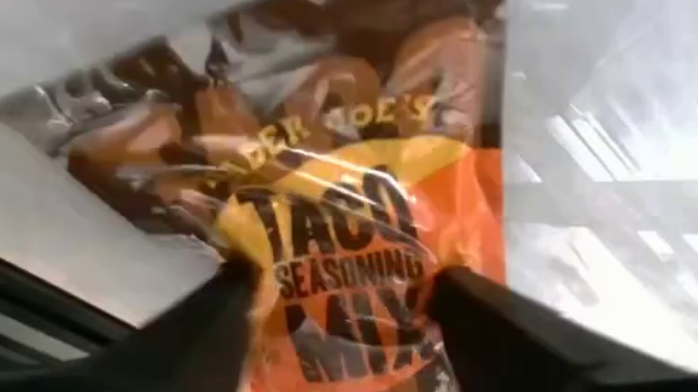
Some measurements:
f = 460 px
Looking through the wrist camera, do I go up or down to face the orange-red foil packet at pixel (339,242) head-on?
=> That's a move up.
